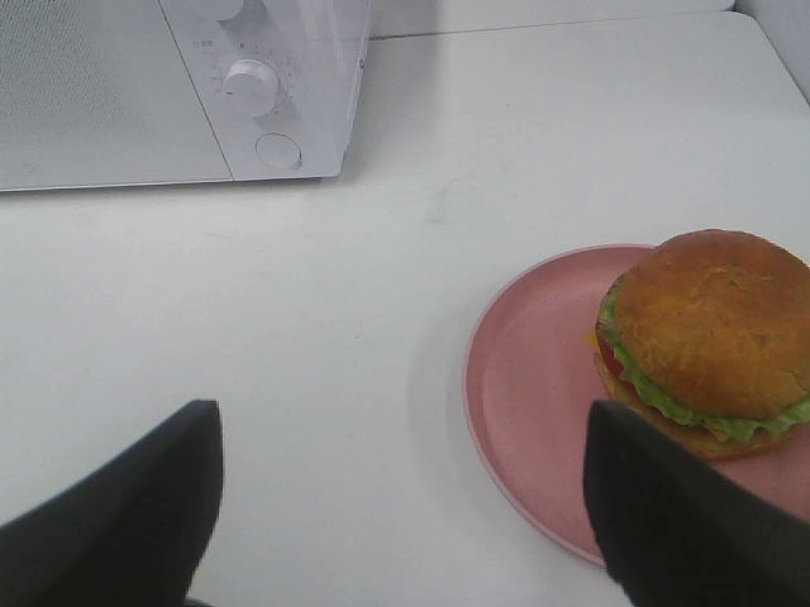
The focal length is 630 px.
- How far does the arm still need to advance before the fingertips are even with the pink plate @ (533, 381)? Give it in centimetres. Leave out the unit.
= 23.4
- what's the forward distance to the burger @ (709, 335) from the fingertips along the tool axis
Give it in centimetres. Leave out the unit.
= 14.8
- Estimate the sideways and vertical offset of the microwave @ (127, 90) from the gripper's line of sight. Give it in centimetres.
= 19.9 left, 3.4 up
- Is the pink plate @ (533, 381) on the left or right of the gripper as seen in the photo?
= right
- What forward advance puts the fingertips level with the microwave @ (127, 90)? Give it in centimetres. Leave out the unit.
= 39.8
